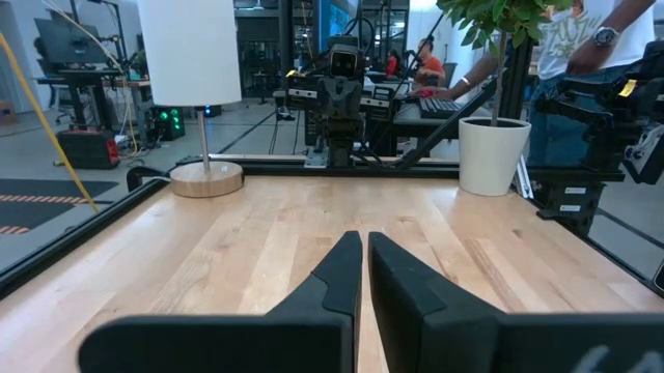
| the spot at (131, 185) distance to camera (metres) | 0.69 |
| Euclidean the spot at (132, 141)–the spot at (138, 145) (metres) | 0.11 |
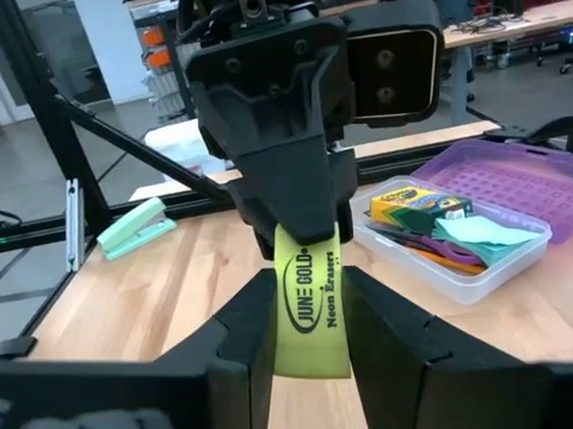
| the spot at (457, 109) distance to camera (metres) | 2.72 |
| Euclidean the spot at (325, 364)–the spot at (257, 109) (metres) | 0.09 |
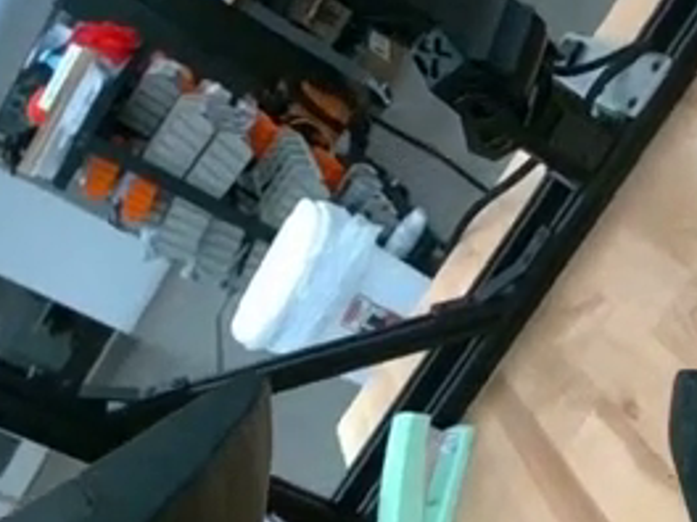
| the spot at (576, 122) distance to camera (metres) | 0.60 |
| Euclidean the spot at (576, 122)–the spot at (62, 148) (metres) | 2.19 |
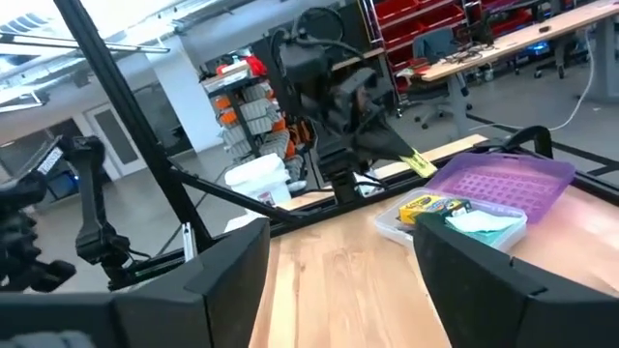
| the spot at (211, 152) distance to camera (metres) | 5.44 |
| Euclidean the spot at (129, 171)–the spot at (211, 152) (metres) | 1.37 |
